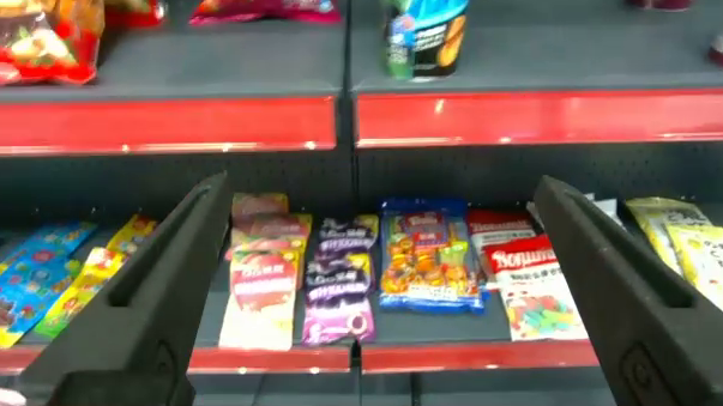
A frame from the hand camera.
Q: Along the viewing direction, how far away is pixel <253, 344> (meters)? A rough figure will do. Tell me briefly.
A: Around 0.58 metres.
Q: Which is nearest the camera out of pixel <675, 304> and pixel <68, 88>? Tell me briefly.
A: I'd say pixel <675, 304>.
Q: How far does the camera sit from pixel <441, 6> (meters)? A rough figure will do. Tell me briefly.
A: Approximately 0.28 metres.
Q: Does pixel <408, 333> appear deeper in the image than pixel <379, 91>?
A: yes
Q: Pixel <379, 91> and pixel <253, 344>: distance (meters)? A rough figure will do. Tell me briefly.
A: Around 0.44 metres.
